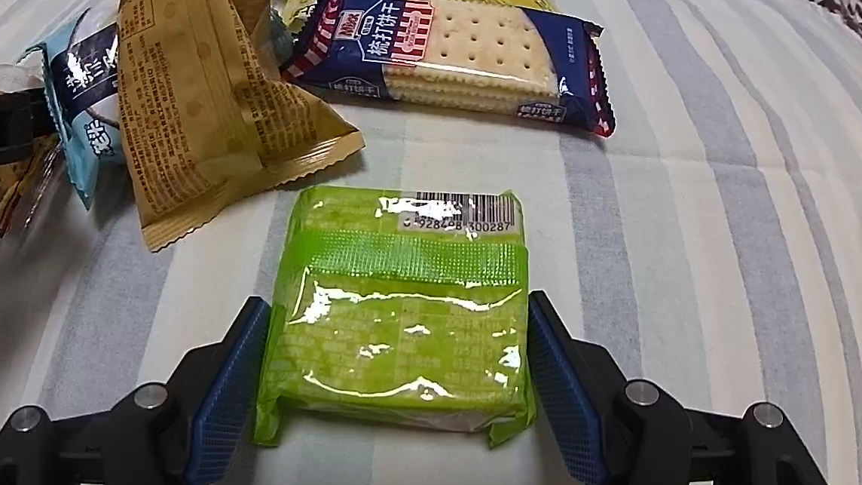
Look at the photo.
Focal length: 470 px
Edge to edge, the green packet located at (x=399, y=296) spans 2.3 in.
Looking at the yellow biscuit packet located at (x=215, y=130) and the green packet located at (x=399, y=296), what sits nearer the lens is the green packet.
